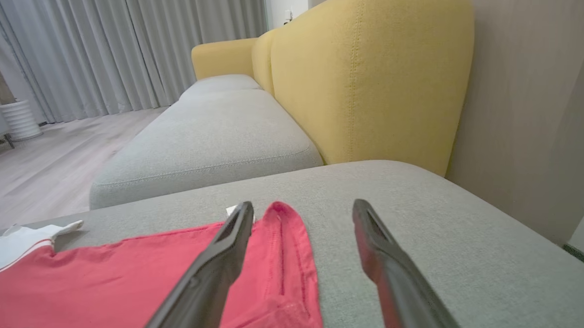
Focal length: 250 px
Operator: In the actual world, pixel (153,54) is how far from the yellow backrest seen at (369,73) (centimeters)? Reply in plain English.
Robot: It comes to 343.2cm.
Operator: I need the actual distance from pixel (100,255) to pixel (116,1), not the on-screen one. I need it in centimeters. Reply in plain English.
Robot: roughly 372.9cm
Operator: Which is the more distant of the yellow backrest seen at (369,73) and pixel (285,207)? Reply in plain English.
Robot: That's the yellow backrest seen at (369,73).
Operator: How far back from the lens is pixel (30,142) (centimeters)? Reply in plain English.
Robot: 237.5cm from the camera.
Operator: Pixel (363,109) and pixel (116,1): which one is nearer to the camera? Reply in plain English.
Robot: Pixel (363,109) is closer.
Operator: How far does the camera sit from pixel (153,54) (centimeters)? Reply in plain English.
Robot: Somewhere near 315.8cm.
